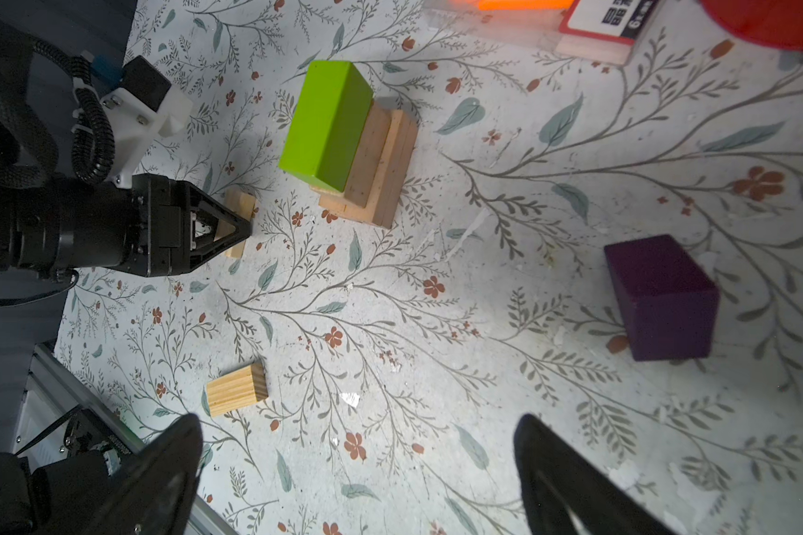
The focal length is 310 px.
(1) A list sorted from nearest to farthest from the camera puts the tan block at x=236, y=390 before the lime green block at x=336, y=93. Is that order correct or wrong?
Solution: Wrong
(2) Numbering the items starting from the image's right edge, which gets number 1, the purple block at x=668, y=297 or the lime green block at x=336, y=93?
Solution: The purple block
(3) Which side edge of the image is the tan block at x=236, y=390 close to, right or left?
Solution: Left
(4) Which way, left or right in the camera view, would the lime green block at x=336, y=93 need to slide to close the horizontal gap with the purple block at x=668, y=297?
Solution: Right
(5) Hit the tan block at x=236, y=390 sideways toward the nearest side edge of the frame. Which way is that, right or left?
Solution: Left
(6) If the camera faces along -z, as in OpenGL, which would have the larger z coordinate, the tan block at x=236, y=390 or the lime green block at x=336, y=93?
Solution: The lime green block
